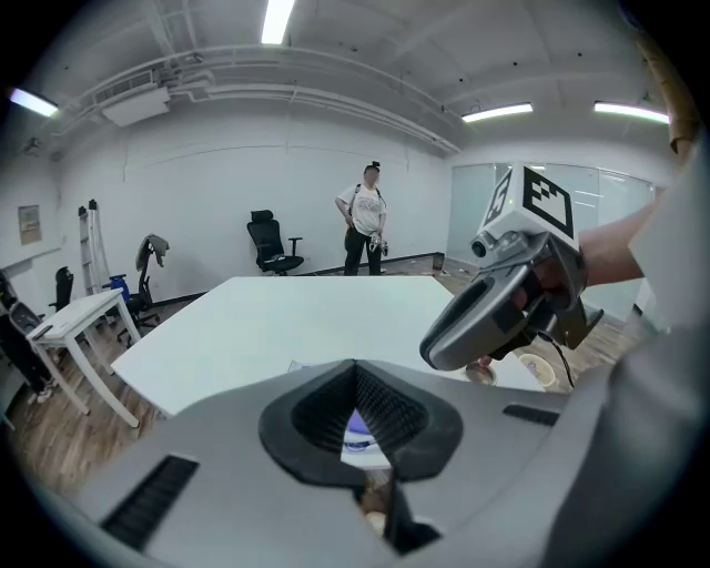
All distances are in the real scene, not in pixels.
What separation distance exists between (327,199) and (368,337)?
8.598ft

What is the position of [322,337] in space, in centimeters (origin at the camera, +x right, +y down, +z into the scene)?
(-6.3, 11.5, 32.8)

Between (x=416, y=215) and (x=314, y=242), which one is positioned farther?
(x=416, y=215)

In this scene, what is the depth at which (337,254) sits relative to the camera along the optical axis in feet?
9.54

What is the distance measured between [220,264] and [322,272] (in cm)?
159.3

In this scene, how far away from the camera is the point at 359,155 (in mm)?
2462

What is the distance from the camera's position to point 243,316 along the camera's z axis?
388mm

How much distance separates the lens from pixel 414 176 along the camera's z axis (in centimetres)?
310.0

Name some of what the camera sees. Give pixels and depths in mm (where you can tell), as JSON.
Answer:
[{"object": "office chair", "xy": [271, 244]}, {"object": "person", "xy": [364, 221], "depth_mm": 1924}]

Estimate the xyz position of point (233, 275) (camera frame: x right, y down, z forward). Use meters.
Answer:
(-1.745, -0.086, 2.143)

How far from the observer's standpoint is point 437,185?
3.49 meters

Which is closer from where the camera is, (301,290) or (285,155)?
(301,290)

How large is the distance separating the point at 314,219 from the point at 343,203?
0.81 metres

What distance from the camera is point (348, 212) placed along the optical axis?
1904 millimetres

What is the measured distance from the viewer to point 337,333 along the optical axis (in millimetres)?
344

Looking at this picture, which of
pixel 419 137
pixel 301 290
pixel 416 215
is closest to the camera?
pixel 301 290

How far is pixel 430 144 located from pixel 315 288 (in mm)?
4480

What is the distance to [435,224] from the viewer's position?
3868mm
